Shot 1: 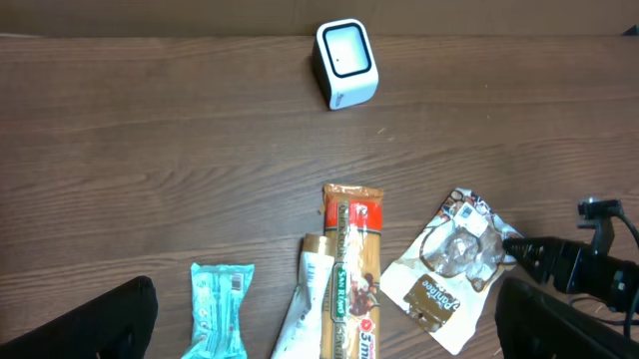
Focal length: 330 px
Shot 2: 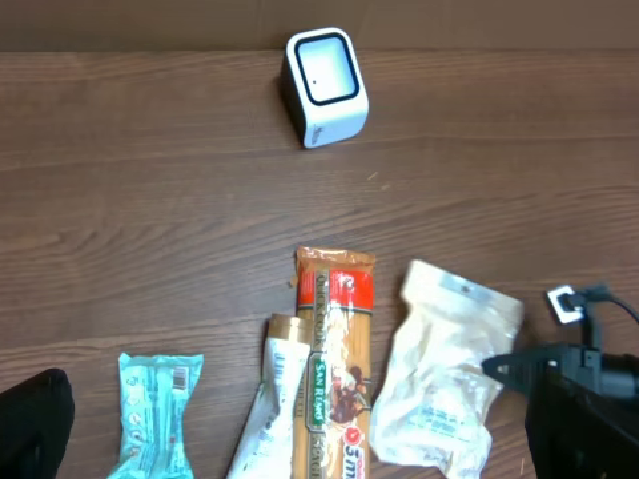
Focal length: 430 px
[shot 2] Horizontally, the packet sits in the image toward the left.
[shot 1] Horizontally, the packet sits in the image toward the left.
